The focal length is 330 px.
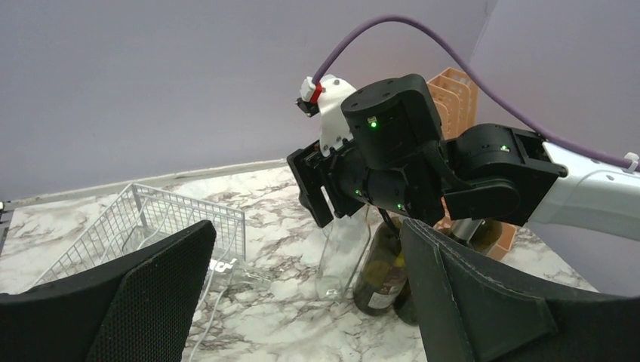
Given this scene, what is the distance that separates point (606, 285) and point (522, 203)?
716 millimetres

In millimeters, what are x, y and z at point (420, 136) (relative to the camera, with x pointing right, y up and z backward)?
(78, 39, -264)

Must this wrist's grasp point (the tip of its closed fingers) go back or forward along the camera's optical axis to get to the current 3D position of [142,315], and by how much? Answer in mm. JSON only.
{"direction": "back", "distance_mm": 61}

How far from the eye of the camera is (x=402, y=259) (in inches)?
18.91

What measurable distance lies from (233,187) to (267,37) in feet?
1.14

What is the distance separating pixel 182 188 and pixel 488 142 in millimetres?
677

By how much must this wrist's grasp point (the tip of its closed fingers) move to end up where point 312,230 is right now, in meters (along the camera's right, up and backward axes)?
(-0.016, -0.082, -0.576)

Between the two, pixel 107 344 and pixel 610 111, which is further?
pixel 610 111

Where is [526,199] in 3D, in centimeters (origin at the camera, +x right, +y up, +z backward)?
(16.3, -1.2, -25.9)

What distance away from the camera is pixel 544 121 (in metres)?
0.81

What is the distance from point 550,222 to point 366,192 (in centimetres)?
16.0

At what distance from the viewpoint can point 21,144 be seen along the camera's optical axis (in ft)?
2.01

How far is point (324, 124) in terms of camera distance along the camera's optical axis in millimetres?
339

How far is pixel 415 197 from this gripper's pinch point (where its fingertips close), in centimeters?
16.6

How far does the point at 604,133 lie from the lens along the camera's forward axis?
703mm

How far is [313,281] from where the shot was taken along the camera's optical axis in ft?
2.06

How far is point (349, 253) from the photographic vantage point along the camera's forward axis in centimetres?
49.9

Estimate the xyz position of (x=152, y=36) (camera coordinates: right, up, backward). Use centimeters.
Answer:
(-30.8, 26.8, -58.5)

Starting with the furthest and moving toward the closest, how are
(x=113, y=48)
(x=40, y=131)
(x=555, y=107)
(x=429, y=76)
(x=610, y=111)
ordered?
(x=429, y=76) > (x=555, y=107) > (x=610, y=111) > (x=40, y=131) > (x=113, y=48)

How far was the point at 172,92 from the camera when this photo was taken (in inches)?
26.24

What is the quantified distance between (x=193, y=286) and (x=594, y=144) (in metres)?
0.90

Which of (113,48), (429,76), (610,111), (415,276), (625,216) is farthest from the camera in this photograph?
(429,76)

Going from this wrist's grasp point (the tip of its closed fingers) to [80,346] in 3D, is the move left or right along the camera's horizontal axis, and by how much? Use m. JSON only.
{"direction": "left", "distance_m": 0.042}

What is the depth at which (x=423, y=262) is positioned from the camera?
0.399 feet

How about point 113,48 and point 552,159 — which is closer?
point 552,159

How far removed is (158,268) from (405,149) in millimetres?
215
